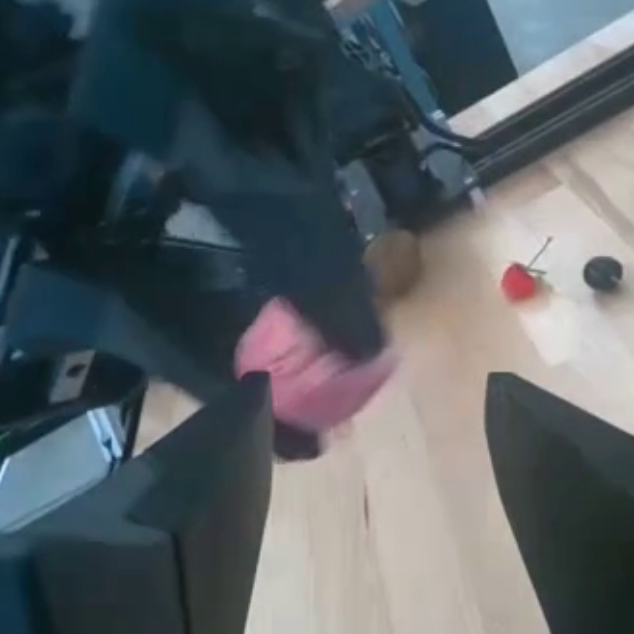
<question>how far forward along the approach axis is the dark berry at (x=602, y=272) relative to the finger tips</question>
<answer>The dark berry at (x=602, y=272): 297 mm.</answer>
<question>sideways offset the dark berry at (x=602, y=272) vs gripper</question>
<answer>For the dark berry at (x=602, y=272): 168 mm to the right.</answer>
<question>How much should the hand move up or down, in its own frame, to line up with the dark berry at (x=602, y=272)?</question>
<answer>The up/down move of the end effector in its own frame that lines it up with the dark berry at (x=602, y=272) is 72 mm down.</answer>
